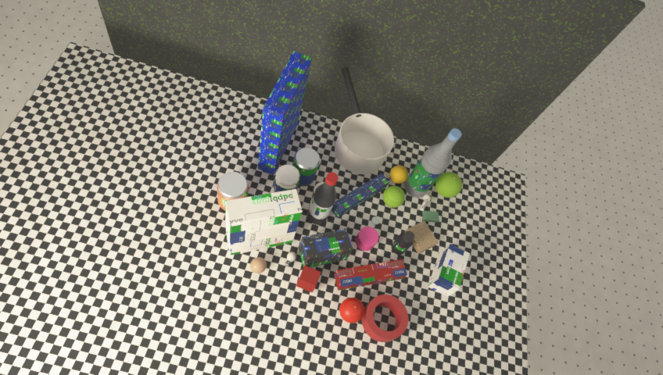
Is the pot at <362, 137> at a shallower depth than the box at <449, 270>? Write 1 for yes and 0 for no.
0
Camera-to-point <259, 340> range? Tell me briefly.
Around 1.12m.
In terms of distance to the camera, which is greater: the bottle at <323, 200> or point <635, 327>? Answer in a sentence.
Point <635, 327> is further.
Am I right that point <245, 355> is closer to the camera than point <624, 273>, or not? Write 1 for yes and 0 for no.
1
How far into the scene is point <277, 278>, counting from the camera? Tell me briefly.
Maybe 1.21m.
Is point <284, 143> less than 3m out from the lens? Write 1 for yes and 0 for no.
1
